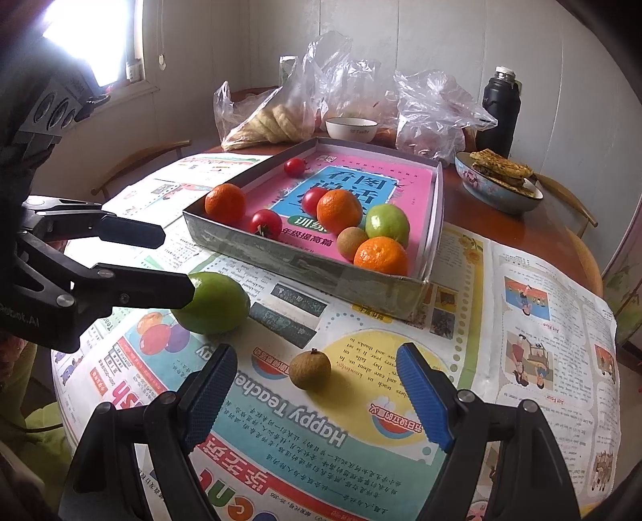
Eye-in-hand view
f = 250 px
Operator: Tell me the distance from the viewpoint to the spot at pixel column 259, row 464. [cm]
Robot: Roughly 10.2 cm.
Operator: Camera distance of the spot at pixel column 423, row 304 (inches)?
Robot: That's 7.2 in.
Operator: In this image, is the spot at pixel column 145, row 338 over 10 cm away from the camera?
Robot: yes
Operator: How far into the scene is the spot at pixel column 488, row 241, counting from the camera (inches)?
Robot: It's about 9.7 in away.
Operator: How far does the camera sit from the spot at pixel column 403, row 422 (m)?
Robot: About 0.120 m from the camera.
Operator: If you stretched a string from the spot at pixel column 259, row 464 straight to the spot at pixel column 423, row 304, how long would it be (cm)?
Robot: It's about 16.1 cm.
